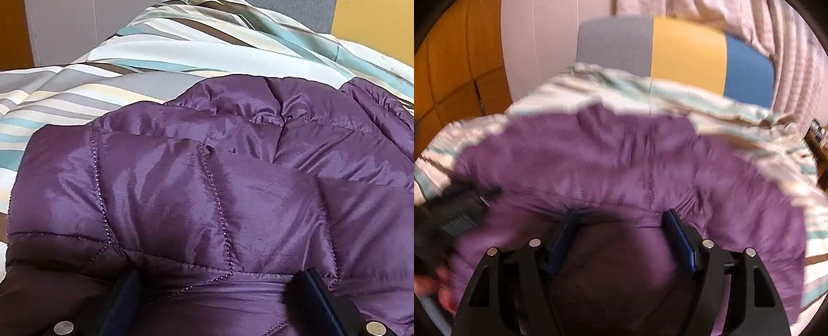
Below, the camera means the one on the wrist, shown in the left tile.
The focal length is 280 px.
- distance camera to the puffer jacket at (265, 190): 116 mm
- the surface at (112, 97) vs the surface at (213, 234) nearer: The surface at (213, 234)
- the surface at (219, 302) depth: 94 mm
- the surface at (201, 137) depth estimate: 146 mm
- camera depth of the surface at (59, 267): 102 mm
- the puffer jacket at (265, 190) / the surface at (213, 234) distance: 29 mm
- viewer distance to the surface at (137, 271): 101 mm
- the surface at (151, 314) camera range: 92 mm
